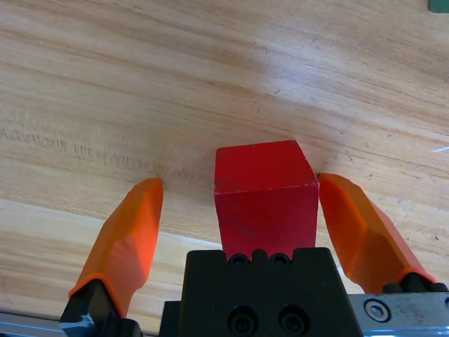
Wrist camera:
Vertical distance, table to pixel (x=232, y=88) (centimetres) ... 0.0
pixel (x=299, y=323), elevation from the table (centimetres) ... 8.9
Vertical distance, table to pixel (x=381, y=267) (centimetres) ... 6.2
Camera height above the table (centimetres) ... 12.6
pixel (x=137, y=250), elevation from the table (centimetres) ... 5.3
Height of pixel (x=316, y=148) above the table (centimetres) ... 0.0
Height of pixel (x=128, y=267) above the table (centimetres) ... 6.0
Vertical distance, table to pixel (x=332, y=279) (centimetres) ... 7.9
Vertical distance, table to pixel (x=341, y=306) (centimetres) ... 8.7
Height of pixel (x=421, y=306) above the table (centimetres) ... 8.3
